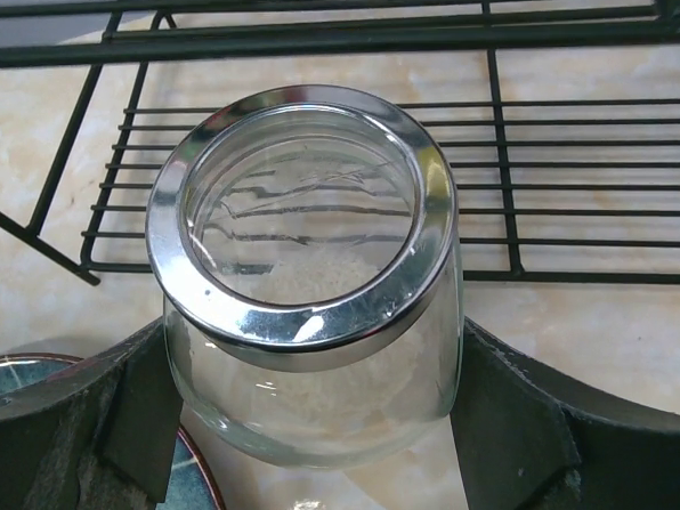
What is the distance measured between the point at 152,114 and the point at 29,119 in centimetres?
9.1

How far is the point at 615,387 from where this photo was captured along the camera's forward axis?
19.1 centimetres

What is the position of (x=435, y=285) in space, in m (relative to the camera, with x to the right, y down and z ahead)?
(0.019, 0.006, 0.088)

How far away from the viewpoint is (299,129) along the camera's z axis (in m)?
0.110

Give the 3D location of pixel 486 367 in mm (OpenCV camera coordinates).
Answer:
(35, 27, 107)

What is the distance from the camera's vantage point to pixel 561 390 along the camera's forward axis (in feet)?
0.278

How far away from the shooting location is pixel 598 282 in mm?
201

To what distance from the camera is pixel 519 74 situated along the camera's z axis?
263 millimetres

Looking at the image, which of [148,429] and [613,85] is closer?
[148,429]

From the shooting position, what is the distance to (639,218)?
220mm

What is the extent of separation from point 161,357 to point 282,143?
6.3 centimetres

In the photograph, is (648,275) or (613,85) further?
(613,85)

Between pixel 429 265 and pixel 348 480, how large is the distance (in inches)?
5.30

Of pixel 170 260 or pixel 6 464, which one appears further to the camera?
pixel 170 260

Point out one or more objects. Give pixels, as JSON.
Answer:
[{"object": "glass jar", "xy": [308, 245]}]

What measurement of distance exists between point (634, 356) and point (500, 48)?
16.5 centimetres

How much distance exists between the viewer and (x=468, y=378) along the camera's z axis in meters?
0.120

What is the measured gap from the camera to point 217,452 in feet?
0.636
